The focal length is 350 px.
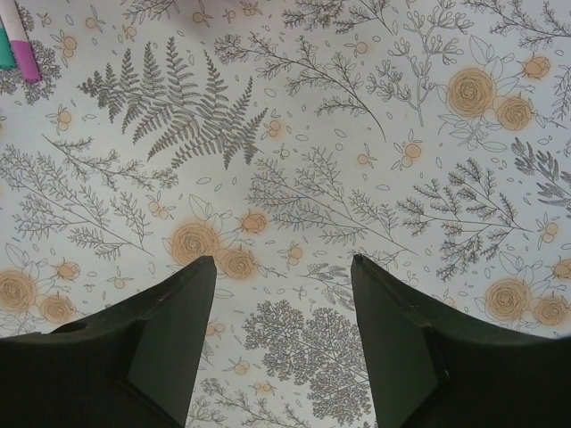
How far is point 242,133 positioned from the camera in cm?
29.3

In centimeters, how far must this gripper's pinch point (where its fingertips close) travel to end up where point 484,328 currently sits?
8.8

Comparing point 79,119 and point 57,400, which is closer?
point 57,400

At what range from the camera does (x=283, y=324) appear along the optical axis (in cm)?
31.5

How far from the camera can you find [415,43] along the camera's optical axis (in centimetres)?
28.2

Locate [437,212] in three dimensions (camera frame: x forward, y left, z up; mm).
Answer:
(299, -130, 4)

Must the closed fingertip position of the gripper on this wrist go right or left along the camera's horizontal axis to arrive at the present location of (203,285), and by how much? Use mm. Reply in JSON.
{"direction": "left", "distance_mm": 29}

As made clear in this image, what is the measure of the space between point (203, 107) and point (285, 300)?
7.07 inches

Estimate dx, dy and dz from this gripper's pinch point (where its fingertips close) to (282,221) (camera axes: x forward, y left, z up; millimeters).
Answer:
(153, 2, 16)

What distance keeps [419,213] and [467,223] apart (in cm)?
4.3

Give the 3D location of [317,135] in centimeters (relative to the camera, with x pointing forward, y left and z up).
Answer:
(29.3, -2.6, 6.9)

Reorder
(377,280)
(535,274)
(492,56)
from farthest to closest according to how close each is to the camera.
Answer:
(535,274) > (492,56) > (377,280)

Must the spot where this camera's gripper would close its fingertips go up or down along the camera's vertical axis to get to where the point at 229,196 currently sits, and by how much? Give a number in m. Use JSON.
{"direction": "up", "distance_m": 0.037}

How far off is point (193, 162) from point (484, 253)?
0.264 meters

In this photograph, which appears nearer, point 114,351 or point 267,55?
point 114,351

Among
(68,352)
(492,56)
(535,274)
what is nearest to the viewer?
(68,352)

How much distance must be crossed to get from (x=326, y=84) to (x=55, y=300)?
1.007ft

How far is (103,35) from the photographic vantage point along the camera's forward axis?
0.935ft

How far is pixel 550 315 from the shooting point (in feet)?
1.014

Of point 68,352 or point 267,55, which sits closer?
point 68,352

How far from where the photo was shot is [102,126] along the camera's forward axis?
29.5 cm

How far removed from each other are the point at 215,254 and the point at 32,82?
210mm

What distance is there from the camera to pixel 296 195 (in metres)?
0.299

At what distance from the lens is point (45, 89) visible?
29.1 centimetres

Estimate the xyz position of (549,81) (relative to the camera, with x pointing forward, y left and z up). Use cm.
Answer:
(28.4, -21.6, 11.2)

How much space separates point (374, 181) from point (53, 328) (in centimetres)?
31.9

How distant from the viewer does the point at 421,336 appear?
0.238 feet
